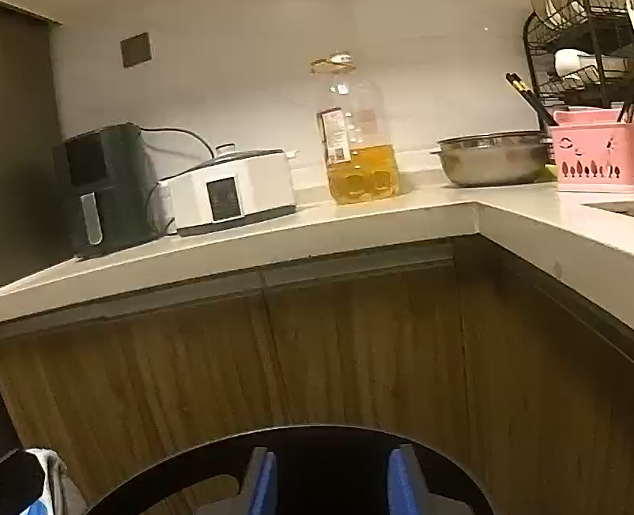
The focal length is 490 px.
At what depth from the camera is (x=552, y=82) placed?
1.09 metres

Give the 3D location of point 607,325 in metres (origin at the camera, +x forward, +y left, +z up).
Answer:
(0.346, -0.237, -0.047)

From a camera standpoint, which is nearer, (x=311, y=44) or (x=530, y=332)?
(x=530, y=332)

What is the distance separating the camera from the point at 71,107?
4.177 ft

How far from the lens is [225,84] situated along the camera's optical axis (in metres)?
1.24

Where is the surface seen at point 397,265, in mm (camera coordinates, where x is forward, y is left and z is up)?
(728, -120, -11)

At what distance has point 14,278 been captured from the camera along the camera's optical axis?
39.05 inches

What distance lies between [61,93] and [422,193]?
1.08 meters

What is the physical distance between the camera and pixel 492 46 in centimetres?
116.7

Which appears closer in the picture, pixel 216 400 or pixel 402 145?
pixel 216 400

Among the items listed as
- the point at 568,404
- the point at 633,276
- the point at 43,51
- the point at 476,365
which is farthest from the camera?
the point at 43,51

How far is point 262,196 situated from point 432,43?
63.2 centimetres

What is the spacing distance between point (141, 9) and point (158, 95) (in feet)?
0.93

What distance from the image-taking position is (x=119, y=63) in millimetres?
1247

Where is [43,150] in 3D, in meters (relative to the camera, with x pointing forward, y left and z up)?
(1.179, 0.744, 0.324)

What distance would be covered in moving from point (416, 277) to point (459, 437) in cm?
29.2

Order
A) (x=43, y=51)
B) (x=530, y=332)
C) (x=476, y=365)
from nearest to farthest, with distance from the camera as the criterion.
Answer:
(x=530, y=332) < (x=476, y=365) < (x=43, y=51)

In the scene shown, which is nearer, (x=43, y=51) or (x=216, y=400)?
(x=216, y=400)

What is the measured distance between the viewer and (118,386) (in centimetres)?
79.9

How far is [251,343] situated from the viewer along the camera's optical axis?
76.5 centimetres

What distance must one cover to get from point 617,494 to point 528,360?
27.1cm

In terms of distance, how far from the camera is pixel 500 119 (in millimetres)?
1196

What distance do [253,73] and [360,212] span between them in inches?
26.42
